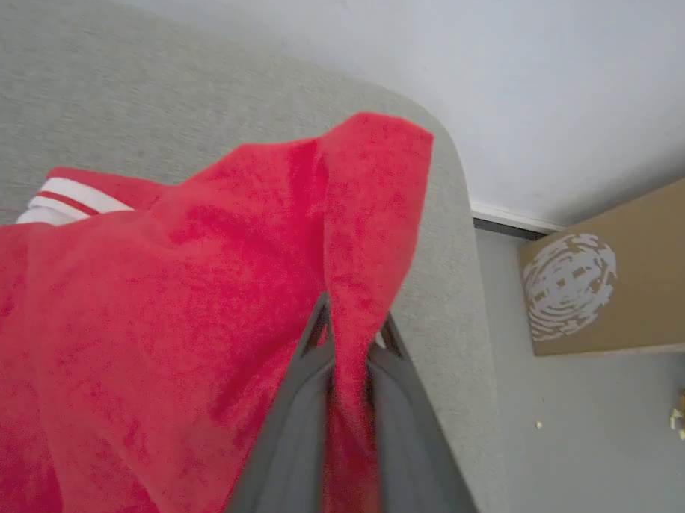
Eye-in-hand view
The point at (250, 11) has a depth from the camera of 37.6 cm.
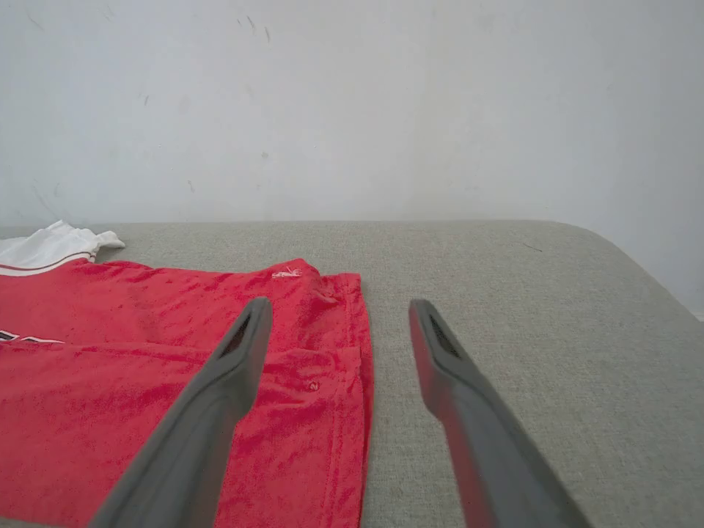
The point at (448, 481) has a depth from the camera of 19.4 cm.
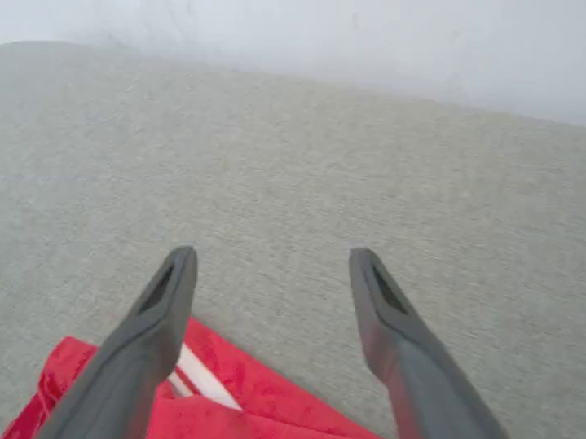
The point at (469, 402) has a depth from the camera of 6.8 cm.
